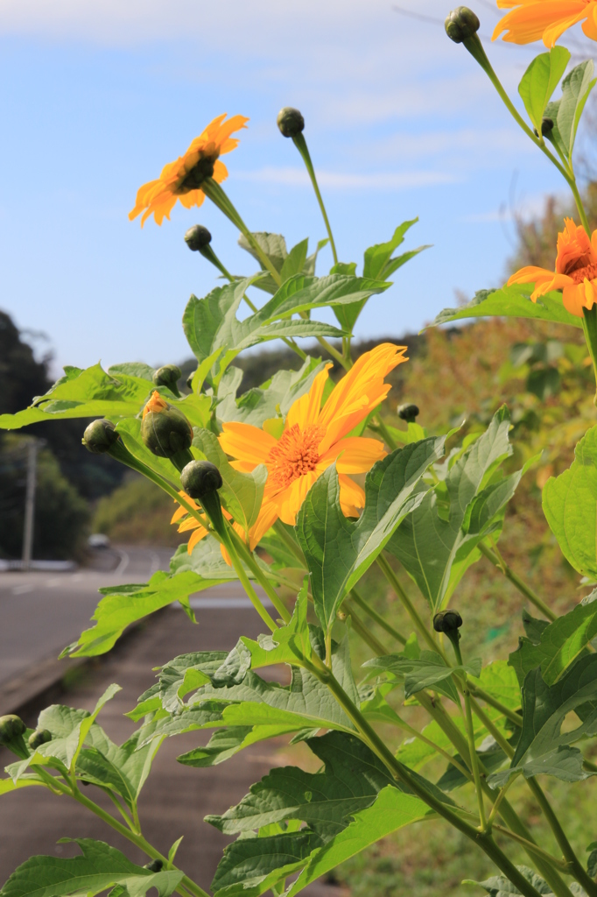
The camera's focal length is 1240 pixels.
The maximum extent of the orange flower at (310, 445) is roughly 0.123 m.
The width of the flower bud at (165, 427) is 0.023 m.
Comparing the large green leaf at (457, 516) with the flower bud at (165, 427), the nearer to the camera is the flower bud.
